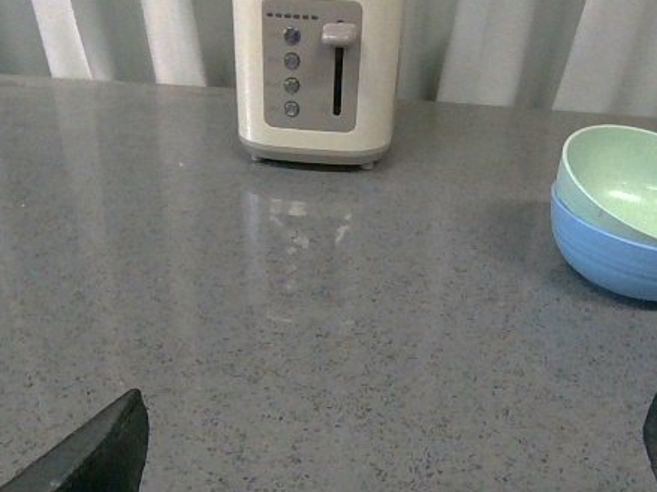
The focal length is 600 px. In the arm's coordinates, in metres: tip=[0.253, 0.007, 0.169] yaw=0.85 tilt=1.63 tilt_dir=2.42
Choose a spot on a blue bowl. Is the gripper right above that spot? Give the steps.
Blue bowl: at (642, 271)
Going straight down, the gripper lands: below the picture
Offset right in the picture ≈ 0.183 m
Offset up in the picture ≈ 0.250 m
Picture right, in the arm's axes = (cos(yaw), sin(yaw)) = (cos(0.85), sin(0.85)) = (0.660, 0.751)
Picture up, in the arm's axes = (-sin(yaw), cos(yaw)) = (-0.751, 0.660)
Move = offset right × picture right + offset up × picture up = 0.183 × (0.660, 0.751) + 0.250 × (-0.751, 0.660) = (-0.067, 0.302) m
Goal = tip + move = (0.253, 0.007) + (-0.067, 0.302) = (0.186, 0.309) m
Length of the move = √((-0.067)² + 0.302²) = 0.309 m
Lined up (within 0.02 m)? 0.309 ≥ 0.02, so no
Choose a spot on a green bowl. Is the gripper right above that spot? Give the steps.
Green bowl: at (639, 184)
Going straight down, the gripper lands: below the picture
Offset right in the picture ≈ 0.225 m
Offset up in the picture ≈ 0.357 m
Picture right, in the arm's axes = (cos(yaw), sin(yaw)) = (cos(0.85), sin(0.85)) = (0.660, 0.751)
Picture up, in the arm's axes = (-sin(yaw), cos(yaw)) = (-0.751, 0.660)
Move = offset right × picture right + offset up × picture up = 0.225 × (0.660, 0.751) + 0.357 × (-0.751, 0.660) = (-0.120, 0.405) m
Goal = tip + move = (0.253, 0.007) + (-0.120, 0.405) = (0.133, 0.412) m
Length of the move = √((-0.120)² + 0.405²) = 0.422 m
Lined up (within 0.02 m)? 0.422 ≥ 0.02, so no
